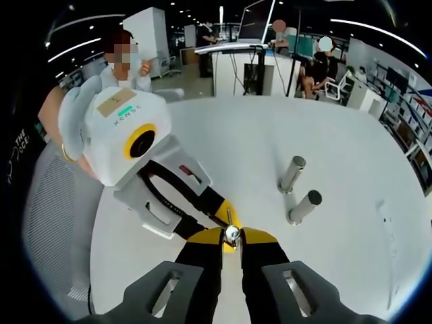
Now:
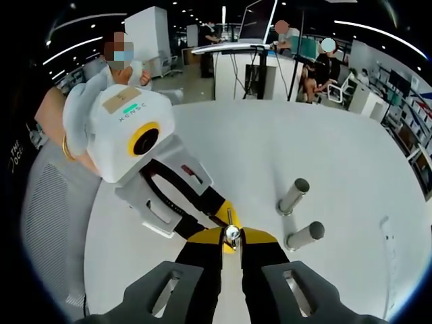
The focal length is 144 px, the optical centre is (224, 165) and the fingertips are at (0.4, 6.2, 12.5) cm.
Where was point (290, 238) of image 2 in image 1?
[291, 212]
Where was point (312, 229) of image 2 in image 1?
[310, 196]
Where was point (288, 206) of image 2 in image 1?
[288, 183]
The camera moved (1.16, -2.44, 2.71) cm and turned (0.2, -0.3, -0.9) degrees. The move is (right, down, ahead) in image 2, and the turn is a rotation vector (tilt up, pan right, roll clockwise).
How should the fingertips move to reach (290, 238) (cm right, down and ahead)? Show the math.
Match in image 1: (291, 212)
Lens distortion: too large to triangulate
Estimated depth ≈ 14.8 cm
Right of the camera ≈ 8.1 cm
Down from the camera ≈ 9.1 cm
From the fingertips = (right, down, depth) - fingertips = (8.1, 9.1, 14.8) - (0.4, 6.2, 12.5) = (7.7, 2.9, 2.3) cm
Would closing now pinch that exact spot? no
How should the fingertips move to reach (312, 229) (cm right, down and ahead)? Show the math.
Match in image 1: (310, 196)
Lens distortion: too large to triangulate
Estimated depth ≈ 10.9 cm
Right of the camera ≈ 8.4 cm
Down from the camera ≈ 6.2 cm
From the fingertips = (right, down, depth) - fingertips = (8.4, 6.2, 10.9) - (0.4, 6.2, 12.5) = (8.0, 0.0, -1.6) cm
Would closing now pinch that exact spot? no
